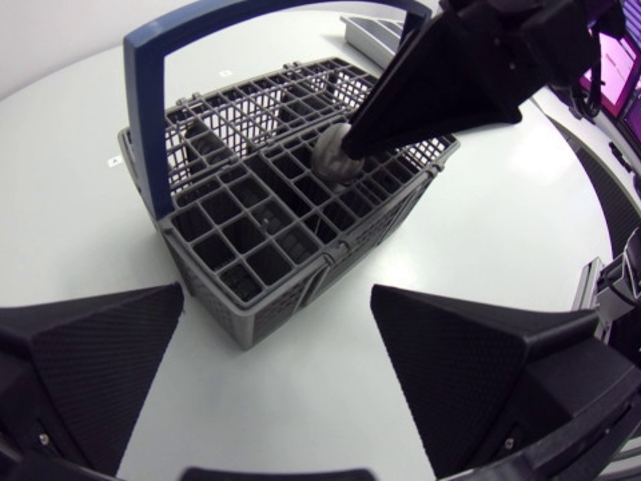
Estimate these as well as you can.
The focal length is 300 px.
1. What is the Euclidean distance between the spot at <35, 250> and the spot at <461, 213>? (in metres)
Approx. 0.491m.
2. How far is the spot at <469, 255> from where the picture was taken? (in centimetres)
Approx. 32.2cm.
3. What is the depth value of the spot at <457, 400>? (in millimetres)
Approx. 66mm.
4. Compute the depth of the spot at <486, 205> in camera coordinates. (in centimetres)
Approx. 37.4cm.
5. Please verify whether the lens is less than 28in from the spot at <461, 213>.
Yes.
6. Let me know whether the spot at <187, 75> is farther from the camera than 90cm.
No.
